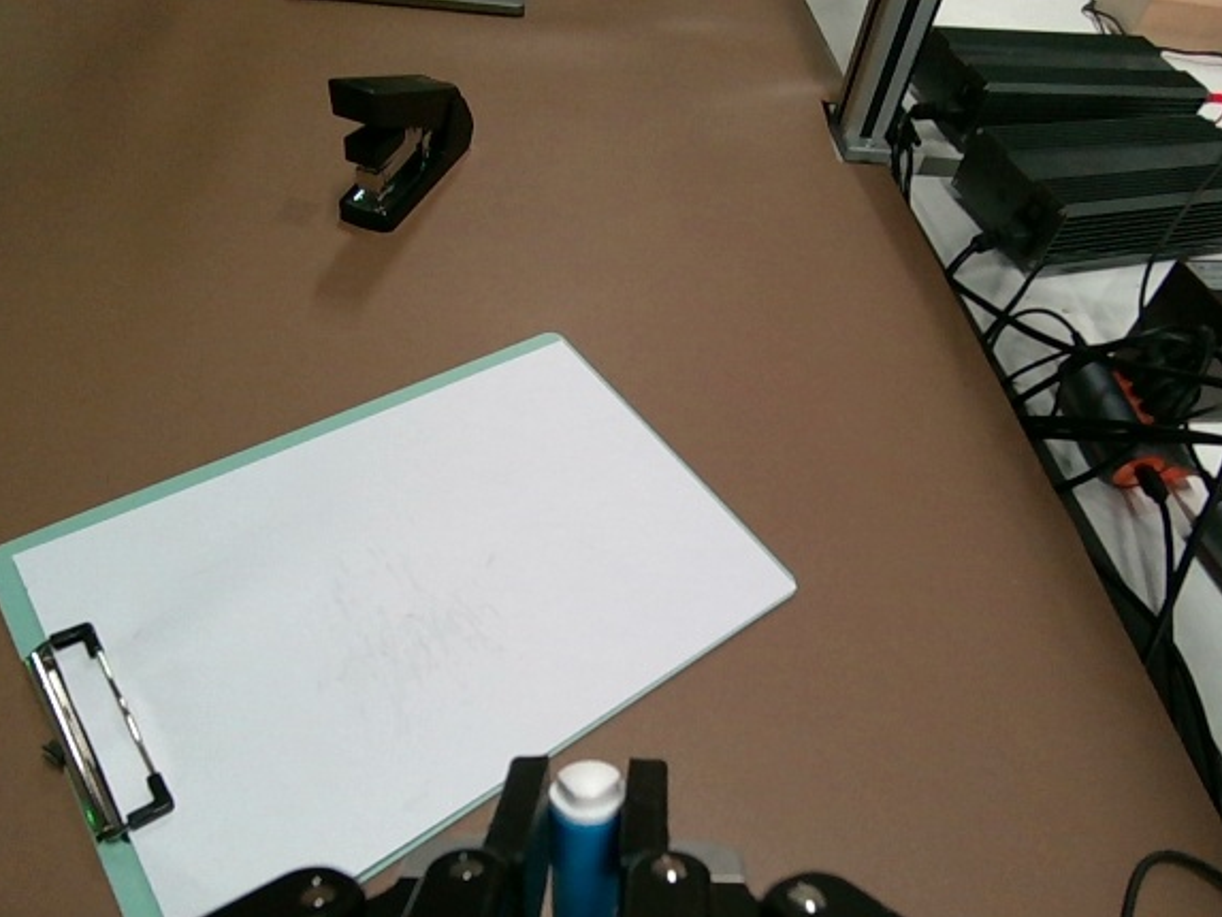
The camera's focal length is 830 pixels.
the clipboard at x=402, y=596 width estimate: 0.300 meters
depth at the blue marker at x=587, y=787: 0.140 meters
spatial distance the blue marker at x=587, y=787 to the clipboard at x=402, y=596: 0.262 meters
